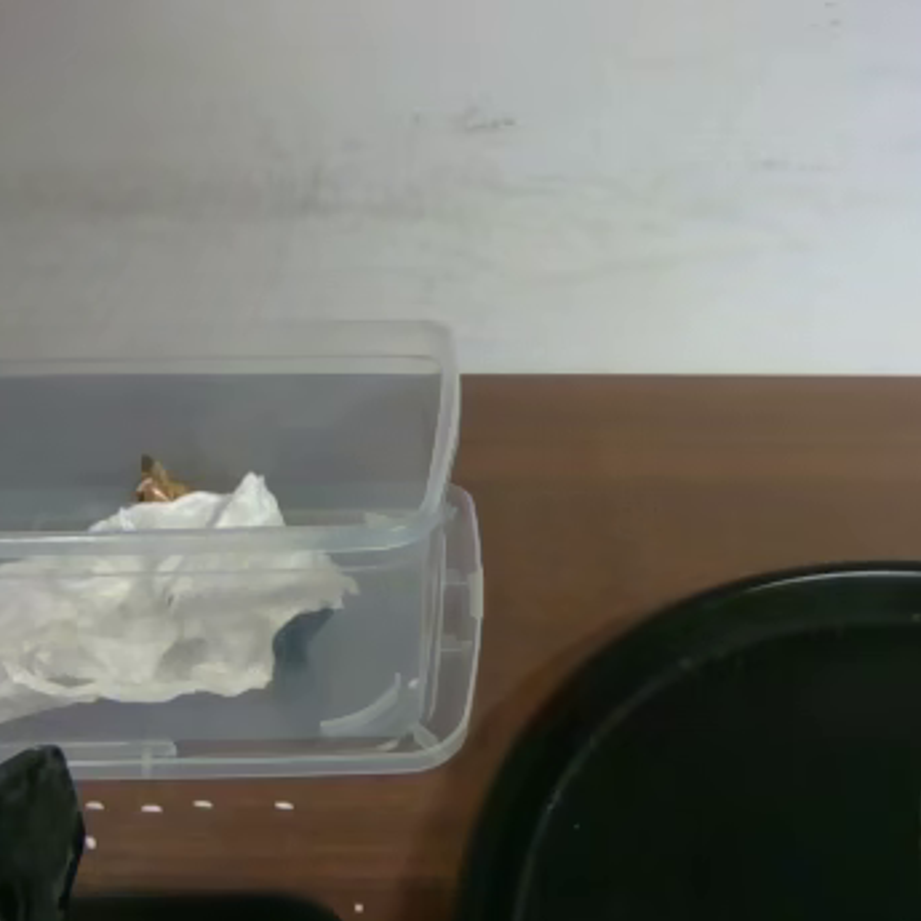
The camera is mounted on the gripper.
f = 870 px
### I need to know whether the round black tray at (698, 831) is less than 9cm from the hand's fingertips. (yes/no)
No.

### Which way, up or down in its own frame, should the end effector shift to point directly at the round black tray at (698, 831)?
Down.

